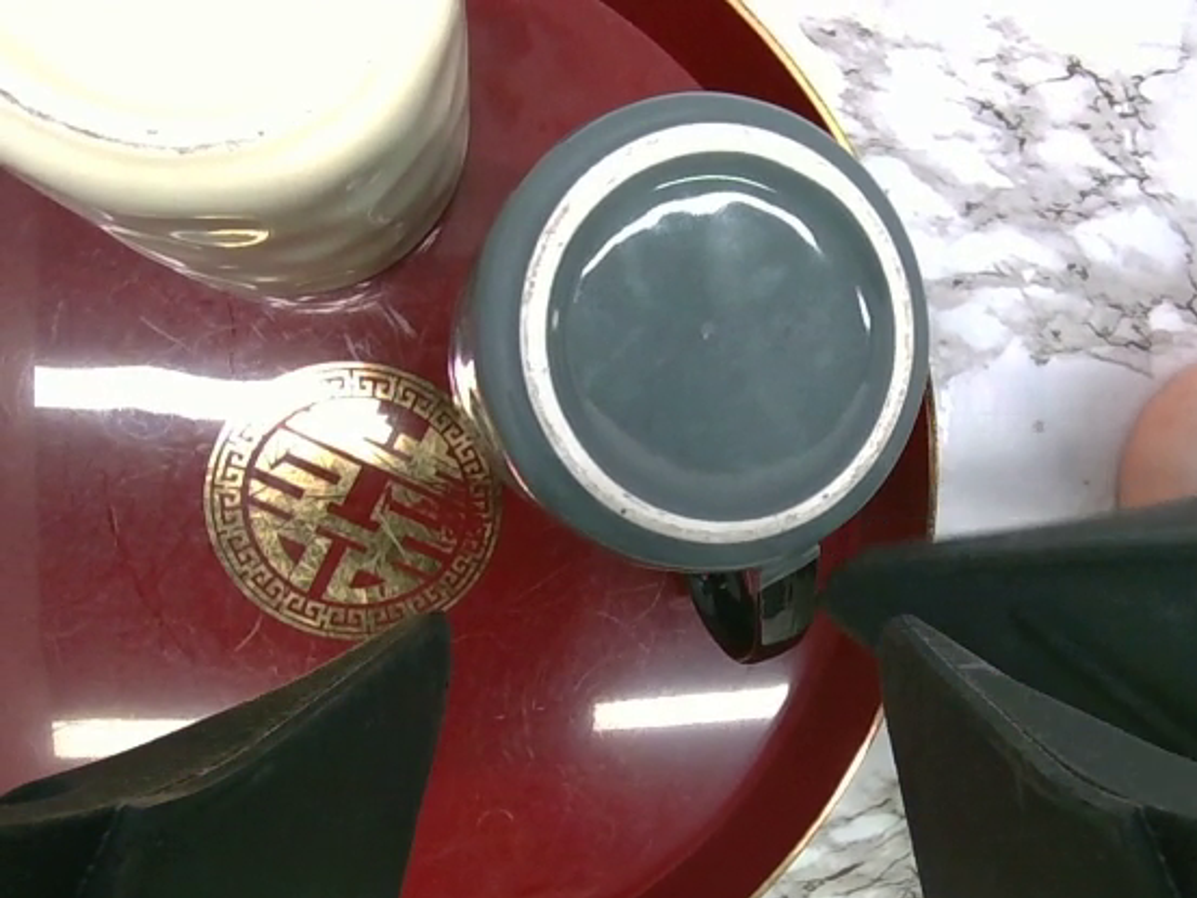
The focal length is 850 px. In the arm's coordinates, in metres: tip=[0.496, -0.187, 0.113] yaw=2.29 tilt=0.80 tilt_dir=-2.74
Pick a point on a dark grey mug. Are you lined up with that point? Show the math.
Dark grey mug: at (689, 336)
Spot straight below the gripper: (578, 562)
Offset right in the picture: about 0.004 m
Offset up in the picture: about 0.052 m
Picture right, in the arm's axes = (cos(yaw), sin(yaw)) = (cos(2.29), sin(2.29)) = (-0.659, 0.752)
Picture up, in the arm's axes = (-sin(yaw), cos(yaw)) = (-0.752, -0.659)
Move = offset right * picture right + offset up * picture up = 0.004 * (-0.659, 0.752) + 0.052 * (-0.752, -0.659) = (-0.042, -0.031) m
Target = tip + move = (0.496, -0.187) + (-0.042, -0.031) = (0.454, -0.218) m
Length of the move = sqrt((-0.042)^2 + (-0.031)^2) = 0.052 m
Lined up (within 0.02 m)? 0.052 >= 0.02, so no
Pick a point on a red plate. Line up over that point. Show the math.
Red plate: at (208, 524)
Spot straight below the gripper: (578, 562)
Offset right in the picture: about -0.091 m
Offset up in the picture: about 0.015 m
Picture right, in the arm's axes = (cos(yaw), sin(yaw)) = (cos(2.29), sin(2.29)) = (-0.659, 0.752)
Picture up, in the arm's axes = (-sin(yaw), cos(yaw)) = (-0.752, -0.659)
Move = offset right * picture right + offset up * picture up = -0.091 * (-0.659, 0.752) + 0.015 * (-0.752, -0.659) = (0.049, -0.078) m
Target = tip + move = (0.496, -0.187) + (0.049, -0.078) = (0.545, -0.265) m
Length of the move = sqrt(0.049^2 + (-0.078)^2) = 0.092 m
Lined up before moving (within 0.02 m)? 0.092 >= 0.02, so no
